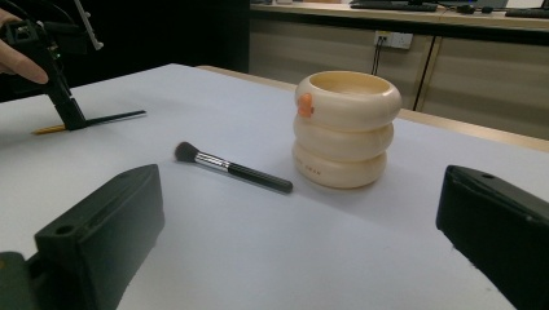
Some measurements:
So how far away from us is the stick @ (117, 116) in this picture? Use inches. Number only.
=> 16.5
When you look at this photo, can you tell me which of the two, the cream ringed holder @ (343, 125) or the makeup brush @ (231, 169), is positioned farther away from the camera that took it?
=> makeup brush
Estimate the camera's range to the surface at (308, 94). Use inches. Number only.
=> 10.0
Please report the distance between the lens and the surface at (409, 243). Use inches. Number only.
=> 9.0
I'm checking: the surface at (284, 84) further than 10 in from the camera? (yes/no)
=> yes
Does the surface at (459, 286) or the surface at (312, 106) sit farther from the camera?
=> surface at (312, 106)
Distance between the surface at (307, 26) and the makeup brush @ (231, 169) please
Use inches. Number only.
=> 58.5
